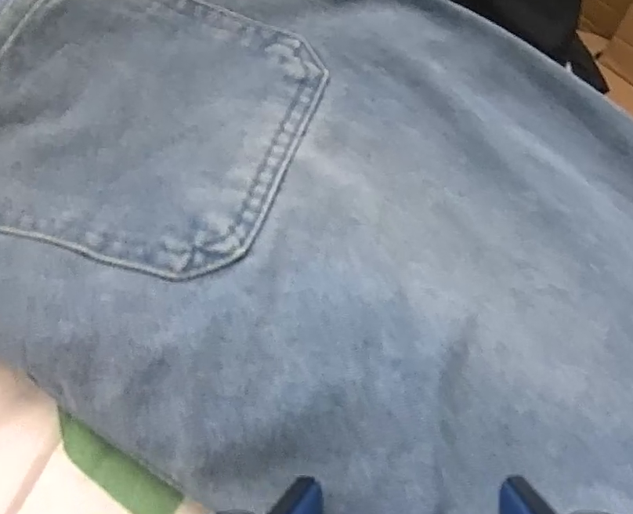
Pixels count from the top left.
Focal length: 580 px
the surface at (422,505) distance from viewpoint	159 millimeters.
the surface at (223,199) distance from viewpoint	211 millimeters.
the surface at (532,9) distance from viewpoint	279 millimeters.
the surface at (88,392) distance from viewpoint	160 millimeters.
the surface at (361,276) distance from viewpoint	202 millimeters.
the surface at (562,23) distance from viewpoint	282 millimeters.
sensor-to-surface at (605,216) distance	256 millimeters.
